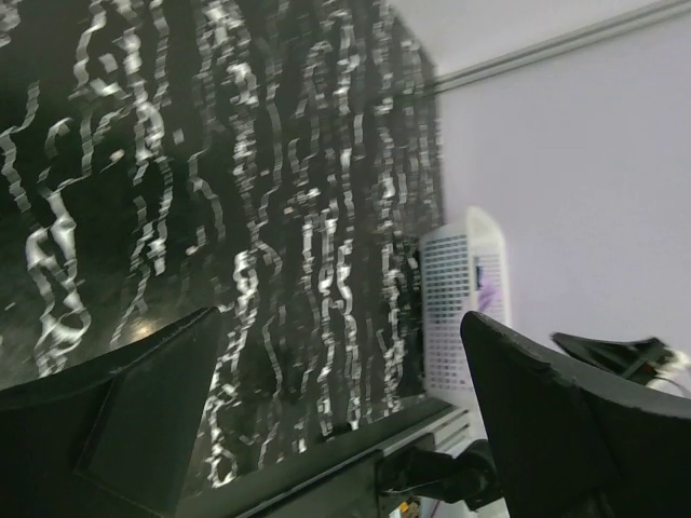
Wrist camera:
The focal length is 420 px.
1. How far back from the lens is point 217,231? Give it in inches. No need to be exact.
15 in
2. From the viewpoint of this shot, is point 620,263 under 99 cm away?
yes
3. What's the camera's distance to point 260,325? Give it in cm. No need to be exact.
41 cm
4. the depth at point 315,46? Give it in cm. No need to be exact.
53 cm
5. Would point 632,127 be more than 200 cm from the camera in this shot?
no
